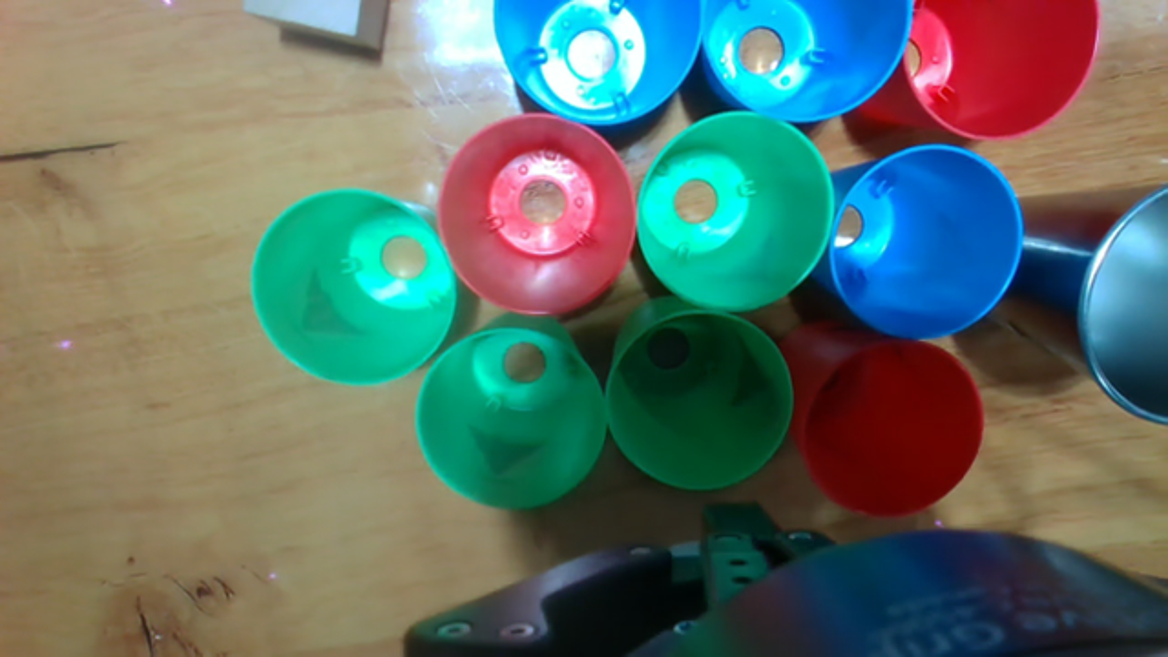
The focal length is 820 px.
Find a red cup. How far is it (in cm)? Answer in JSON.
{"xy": [886, 422], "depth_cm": 40.5}
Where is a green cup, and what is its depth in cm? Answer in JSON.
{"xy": [699, 380], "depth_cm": 42.0}
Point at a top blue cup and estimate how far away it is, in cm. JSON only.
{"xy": [597, 53], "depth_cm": 39.2}
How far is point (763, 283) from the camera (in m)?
0.342
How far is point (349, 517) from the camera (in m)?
0.436
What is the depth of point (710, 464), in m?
0.355
